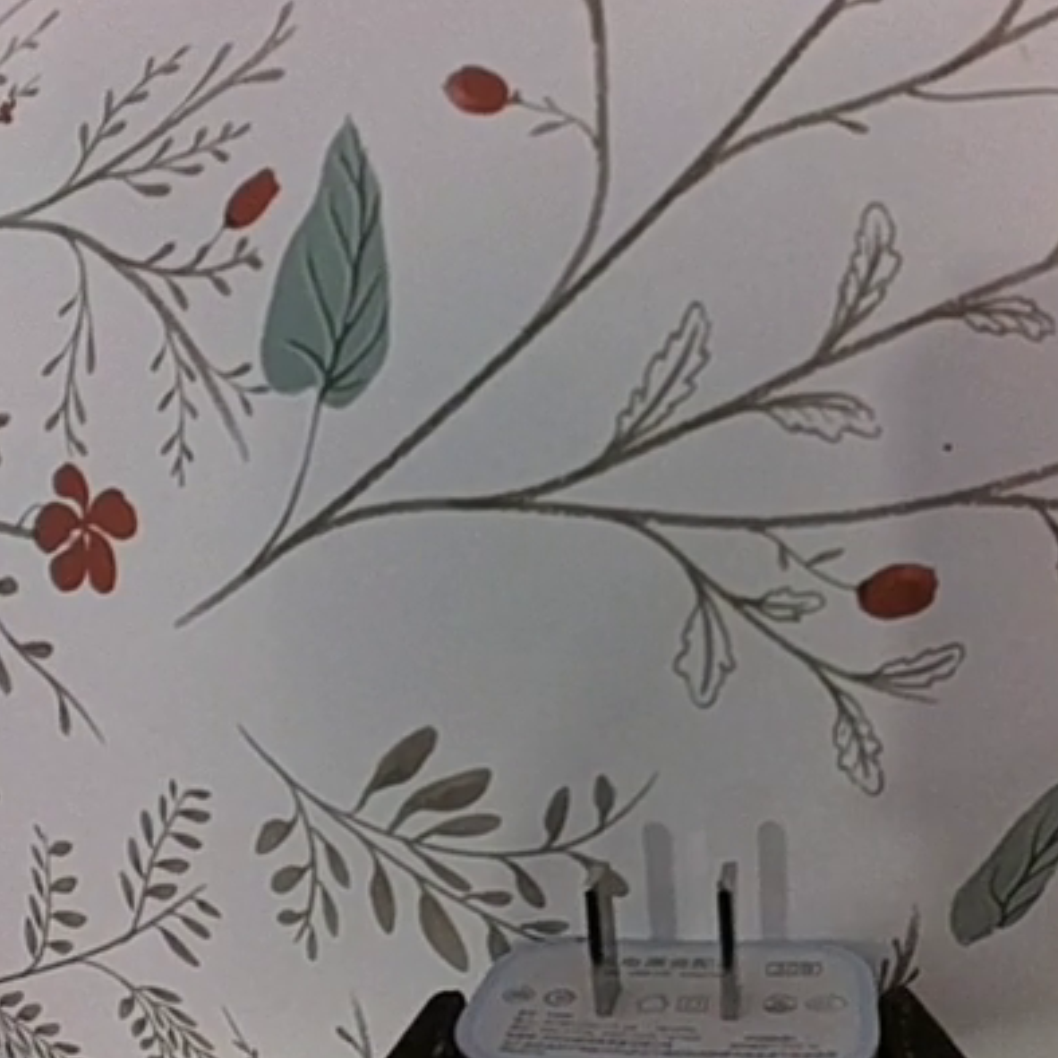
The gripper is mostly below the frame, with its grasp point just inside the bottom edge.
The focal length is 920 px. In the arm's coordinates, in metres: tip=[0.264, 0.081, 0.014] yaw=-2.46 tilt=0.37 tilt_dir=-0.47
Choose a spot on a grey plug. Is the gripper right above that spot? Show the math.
Grey plug: at (664, 1048)
Where the gripper would land: (671, 1036)
Offset right in the picture ~ 0.001 m
Offset up in the picture ~ 0.008 m
Picture right, in the arm's axes = (cos(yaw), sin(yaw)) = (cos(-2.46), sin(-2.46)) = (-0.777, -0.630)
Picture up, in the arm's axes = (-sin(yaw), cos(yaw)) = (0.630, -0.777)
Move = offset right * picture right + offset up * picture up = 0.001 * (-0.777, -0.630) + 0.008 * (0.630, -0.777) = (0.004, -0.007) m
New position = tip + move = (0.264, 0.081) + (0.004, -0.007) = (0.268, 0.074) m
Length of the move = sqrt(0.004**2 + (-0.007)**2) = 0.008 m
Lined up (within 0.02 m)? 0.008 < 0.02, so yes
